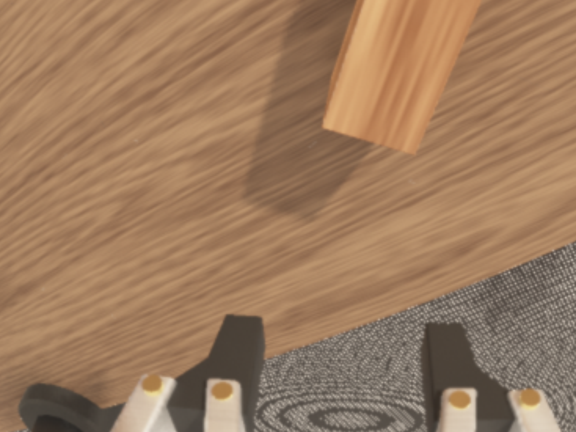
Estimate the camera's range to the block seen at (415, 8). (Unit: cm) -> Approx. 18.5 cm
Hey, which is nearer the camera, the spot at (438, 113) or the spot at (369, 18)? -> The spot at (369, 18)
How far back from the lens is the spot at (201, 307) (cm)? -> Approx. 36.4 cm
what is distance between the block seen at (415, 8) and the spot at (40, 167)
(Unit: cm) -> Approx. 23.0 cm
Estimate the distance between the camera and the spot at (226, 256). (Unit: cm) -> Approx. 33.4 cm
